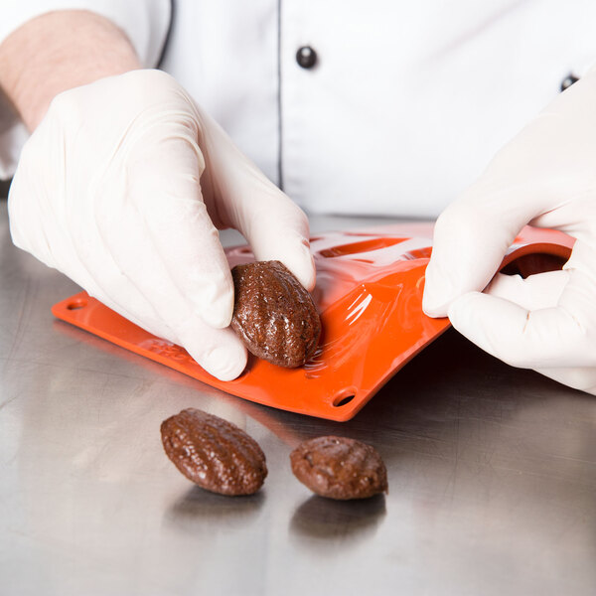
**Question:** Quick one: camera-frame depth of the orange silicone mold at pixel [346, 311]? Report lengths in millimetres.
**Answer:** ~373 mm

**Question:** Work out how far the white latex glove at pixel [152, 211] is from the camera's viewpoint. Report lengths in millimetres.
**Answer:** ~361 mm

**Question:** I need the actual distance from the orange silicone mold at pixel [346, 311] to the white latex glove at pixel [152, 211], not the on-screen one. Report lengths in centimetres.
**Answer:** ~7.9 cm

